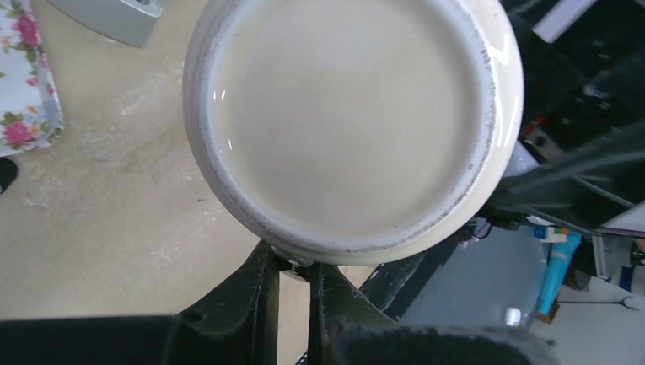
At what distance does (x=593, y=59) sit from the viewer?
7.45 inches

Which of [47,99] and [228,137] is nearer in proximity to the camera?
[228,137]

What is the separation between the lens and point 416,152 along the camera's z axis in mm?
99

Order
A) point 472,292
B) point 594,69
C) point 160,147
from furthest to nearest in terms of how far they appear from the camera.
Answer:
point 472,292 > point 160,147 > point 594,69

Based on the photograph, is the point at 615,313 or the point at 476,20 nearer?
the point at 476,20

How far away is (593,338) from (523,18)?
3.273 m

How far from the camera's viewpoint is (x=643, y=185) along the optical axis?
0.165 m

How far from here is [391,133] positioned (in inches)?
3.90

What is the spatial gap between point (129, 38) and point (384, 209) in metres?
0.321

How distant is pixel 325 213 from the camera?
0.102m

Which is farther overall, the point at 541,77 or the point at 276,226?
the point at 541,77

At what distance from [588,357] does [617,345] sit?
8.12 inches

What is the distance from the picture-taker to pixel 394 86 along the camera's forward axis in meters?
0.097

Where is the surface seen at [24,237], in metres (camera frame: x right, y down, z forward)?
(-0.247, 0.045, 0.292)

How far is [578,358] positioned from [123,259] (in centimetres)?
326.0

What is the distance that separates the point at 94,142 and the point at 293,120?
295 mm

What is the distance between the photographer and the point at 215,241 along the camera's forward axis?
402mm

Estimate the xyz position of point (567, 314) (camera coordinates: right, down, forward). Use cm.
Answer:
(186.1, 100.2, 275.8)

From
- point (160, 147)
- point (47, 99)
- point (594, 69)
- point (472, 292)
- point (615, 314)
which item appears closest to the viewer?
point (594, 69)

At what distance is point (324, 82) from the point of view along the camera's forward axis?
9.8 cm

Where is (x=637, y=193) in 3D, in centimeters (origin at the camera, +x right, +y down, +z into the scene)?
(14.5, 0.5, 16.7)

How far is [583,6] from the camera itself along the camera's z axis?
7.32 inches

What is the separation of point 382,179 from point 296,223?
0.089 feet
